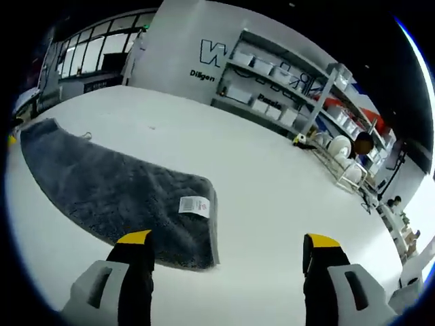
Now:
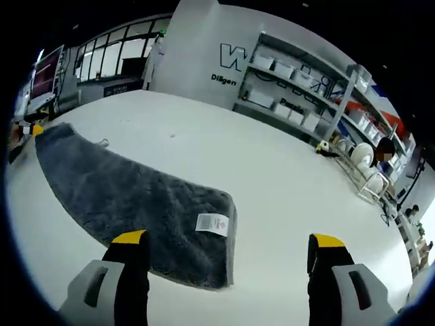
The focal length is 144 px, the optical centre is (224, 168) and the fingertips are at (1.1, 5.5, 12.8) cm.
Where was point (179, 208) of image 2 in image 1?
[162, 194]
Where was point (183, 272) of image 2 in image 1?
[169, 253]
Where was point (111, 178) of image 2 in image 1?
[95, 169]
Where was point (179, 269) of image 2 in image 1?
[166, 251]
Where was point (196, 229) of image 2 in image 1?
[179, 211]
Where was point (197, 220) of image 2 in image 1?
[180, 203]
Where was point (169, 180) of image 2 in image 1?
[151, 167]
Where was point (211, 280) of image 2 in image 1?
[198, 261]
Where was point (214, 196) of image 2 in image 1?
[194, 181]
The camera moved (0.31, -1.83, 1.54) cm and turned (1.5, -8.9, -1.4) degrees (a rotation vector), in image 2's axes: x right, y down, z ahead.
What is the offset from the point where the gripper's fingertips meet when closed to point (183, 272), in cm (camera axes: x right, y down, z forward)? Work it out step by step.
In image 1: (169, 253)
Lens distortion: too large to triangulate
Depth by eye ≈ 13.4 cm
Right of the camera ≈ -4.9 cm
Down from the camera ≈ 12.4 cm
Offset = (right, down, depth) - fingertips = (-4.9, 12.4, 13.4) - (1.1, 5.5, 12.8) = (-6.0, 6.9, 0.6) cm
Would closing now pinch that exact spot? no
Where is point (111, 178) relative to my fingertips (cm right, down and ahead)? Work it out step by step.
In image 1: (95, 169)
Lens distortion: too large to triangulate
Depth by eye ≈ 20.6 cm
Right of the camera ≈ -20.8 cm
Down from the camera ≈ 1.9 cm
Offset = (right, down, depth) - fingertips = (-20.8, 1.9, 20.6) - (1.1, 5.5, 12.8) = (-21.9, -3.6, 7.8) cm
Would closing now pinch that exact spot? no
